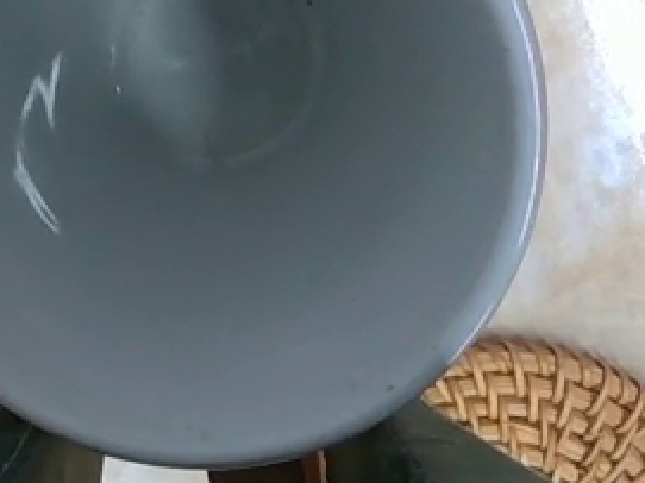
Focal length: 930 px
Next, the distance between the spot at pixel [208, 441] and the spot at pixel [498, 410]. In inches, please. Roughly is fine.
4 in.
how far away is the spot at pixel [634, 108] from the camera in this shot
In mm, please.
182 mm.
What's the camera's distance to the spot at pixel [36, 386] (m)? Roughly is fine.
0.09 m.
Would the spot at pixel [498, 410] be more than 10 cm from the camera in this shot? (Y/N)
Y.
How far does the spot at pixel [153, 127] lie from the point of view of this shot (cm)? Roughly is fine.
12 cm.
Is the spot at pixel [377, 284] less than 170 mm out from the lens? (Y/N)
Y.
